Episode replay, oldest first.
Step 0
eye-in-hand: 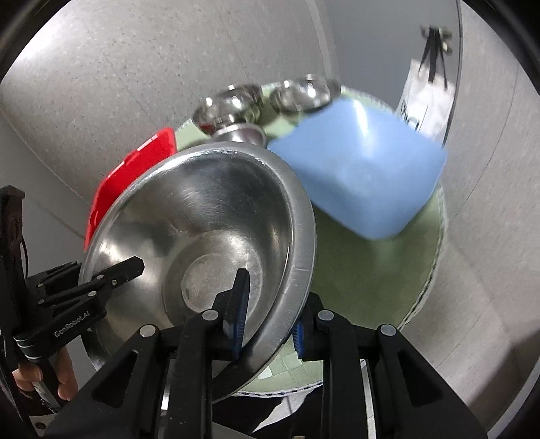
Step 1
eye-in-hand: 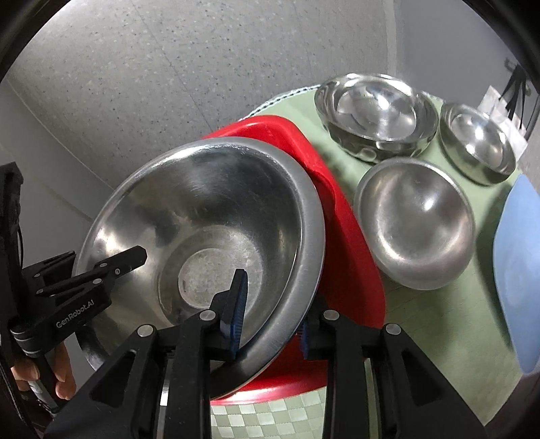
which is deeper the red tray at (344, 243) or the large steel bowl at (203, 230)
The large steel bowl.
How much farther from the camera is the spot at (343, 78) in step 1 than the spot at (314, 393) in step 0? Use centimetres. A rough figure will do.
5 centimeters.
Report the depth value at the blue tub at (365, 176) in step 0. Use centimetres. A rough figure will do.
Approximately 21 centimeters.
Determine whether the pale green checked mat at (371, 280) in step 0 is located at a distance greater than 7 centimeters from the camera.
Yep.
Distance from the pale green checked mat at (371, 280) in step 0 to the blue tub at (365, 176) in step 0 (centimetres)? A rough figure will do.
Approximately 11 centimeters.
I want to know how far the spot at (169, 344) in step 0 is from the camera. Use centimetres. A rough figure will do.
Approximately 6 centimeters.
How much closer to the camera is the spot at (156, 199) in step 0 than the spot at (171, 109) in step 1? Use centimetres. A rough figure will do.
53 centimeters.
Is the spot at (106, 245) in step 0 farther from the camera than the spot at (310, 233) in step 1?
Yep.
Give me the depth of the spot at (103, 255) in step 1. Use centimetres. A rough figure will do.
Approximately 15 centimeters.
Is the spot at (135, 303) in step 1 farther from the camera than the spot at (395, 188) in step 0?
Nope.
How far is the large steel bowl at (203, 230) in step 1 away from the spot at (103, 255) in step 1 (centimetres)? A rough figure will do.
Approximately 10 centimeters.
